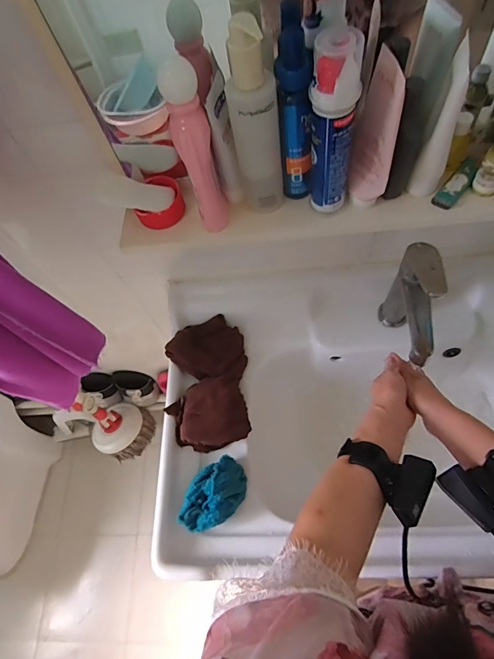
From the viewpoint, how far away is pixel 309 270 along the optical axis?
0.68m

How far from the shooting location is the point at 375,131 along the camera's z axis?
38.1 cm

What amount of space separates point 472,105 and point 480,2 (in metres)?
1.56

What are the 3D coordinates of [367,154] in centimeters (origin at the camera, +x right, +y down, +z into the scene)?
(12.7, -18.4, 40.3)

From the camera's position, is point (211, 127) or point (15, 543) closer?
point (211, 127)

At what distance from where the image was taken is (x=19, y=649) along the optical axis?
1190 millimetres

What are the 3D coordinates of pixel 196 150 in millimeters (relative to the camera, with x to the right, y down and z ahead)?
(-48, -167, 357)

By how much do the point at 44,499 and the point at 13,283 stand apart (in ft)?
4.09

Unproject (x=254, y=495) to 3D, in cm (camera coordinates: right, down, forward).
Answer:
(1.2, 25.9, 59.6)

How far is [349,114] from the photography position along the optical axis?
1.118ft

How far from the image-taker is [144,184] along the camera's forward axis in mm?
474

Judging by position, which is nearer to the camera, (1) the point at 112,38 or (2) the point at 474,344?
(2) the point at 474,344

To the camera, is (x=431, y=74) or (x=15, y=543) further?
(x=15, y=543)

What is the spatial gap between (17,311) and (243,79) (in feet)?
1.03

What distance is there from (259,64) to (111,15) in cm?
178.0

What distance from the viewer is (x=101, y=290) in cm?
114.8

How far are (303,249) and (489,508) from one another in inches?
17.86

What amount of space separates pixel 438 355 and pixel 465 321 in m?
0.08

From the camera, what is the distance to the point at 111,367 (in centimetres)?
122.4

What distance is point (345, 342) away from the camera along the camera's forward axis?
2.245 feet

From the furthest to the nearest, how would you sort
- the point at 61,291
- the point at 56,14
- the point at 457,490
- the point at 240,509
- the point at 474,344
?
the point at 56,14
the point at 61,291
the point at 474,344
the point at 240,509
the point at 457,490

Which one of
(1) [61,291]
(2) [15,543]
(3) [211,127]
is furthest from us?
(2) [15,543]

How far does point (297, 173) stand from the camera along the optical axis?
0.43 m
